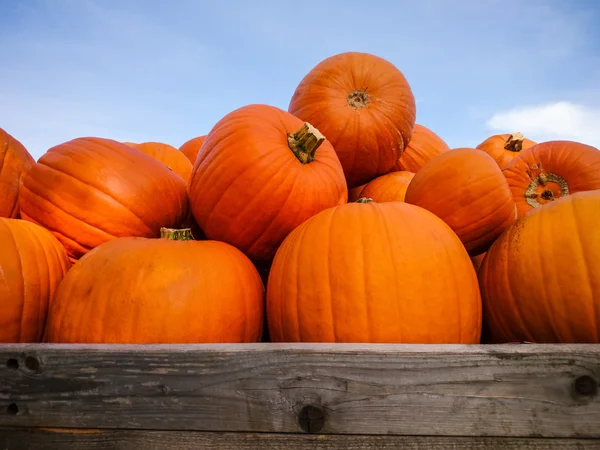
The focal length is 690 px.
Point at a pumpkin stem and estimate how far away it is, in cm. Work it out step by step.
Location: (305, 142)
Edge pixels: (299, 160), (311, 125)
Apparent size = √((311 − 299)² + (160 − 125)²) = 37 px
Physical size ≈ 5.3 cm
Depth = focal length × physical size / apparent size = 690 × 5.3 / 37 = 98.8 cm
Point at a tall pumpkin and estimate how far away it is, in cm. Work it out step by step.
Location: (158, 295)
Edge pixels: (54, 299), (262, 289)
Apparent size = √((262 − 54)² + (299 − 289)²) = 208 px
Physical size ≈ 26.2 cm
Depth = focal length × physical size / apparent size = 690 × 26.2 / 208 = 86.9 cm
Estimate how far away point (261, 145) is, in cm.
97.7
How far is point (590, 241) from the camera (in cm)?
81.5
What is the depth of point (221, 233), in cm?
100.4
